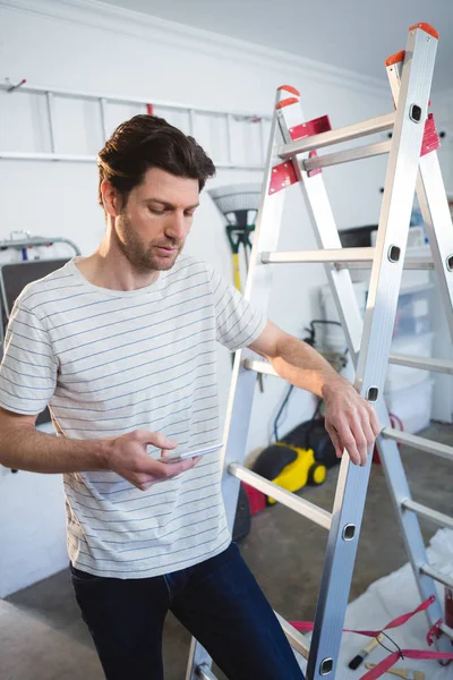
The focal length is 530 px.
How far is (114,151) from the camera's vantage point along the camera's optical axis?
1.19 meters

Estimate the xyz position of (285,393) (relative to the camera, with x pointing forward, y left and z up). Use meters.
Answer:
(3.75, -0.42, -0.38)

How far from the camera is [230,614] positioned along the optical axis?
47.3 inches

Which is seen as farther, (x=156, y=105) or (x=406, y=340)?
(x=406, y=340)

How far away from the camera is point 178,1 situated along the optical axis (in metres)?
2.46

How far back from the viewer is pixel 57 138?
8.07ft

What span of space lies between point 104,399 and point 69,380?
86 millimetres

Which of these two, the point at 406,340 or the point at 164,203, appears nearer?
the point at 164,203

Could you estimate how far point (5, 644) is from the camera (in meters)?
2.19

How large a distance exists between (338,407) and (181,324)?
435 mm

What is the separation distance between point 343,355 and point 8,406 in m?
2.81

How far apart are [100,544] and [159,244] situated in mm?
676

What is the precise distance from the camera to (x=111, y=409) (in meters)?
1.18

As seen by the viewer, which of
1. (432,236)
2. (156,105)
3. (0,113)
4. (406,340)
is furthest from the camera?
(406,340)

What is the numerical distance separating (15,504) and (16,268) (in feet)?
3.60

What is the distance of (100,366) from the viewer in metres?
1.17

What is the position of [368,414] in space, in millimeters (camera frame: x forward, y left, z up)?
(1068, -286, -149)

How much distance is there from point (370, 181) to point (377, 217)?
307 mm

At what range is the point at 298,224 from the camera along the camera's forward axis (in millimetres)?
3711

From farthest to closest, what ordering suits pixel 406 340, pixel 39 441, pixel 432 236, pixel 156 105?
pixel 406 340
pixel 156 105
pixel 432 236
pixel 39 441

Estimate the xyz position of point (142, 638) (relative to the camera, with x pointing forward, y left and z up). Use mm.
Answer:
(1170, 186, -658)

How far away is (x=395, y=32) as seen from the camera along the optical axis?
10.3 ft

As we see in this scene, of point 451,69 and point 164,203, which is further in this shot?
point 451,69
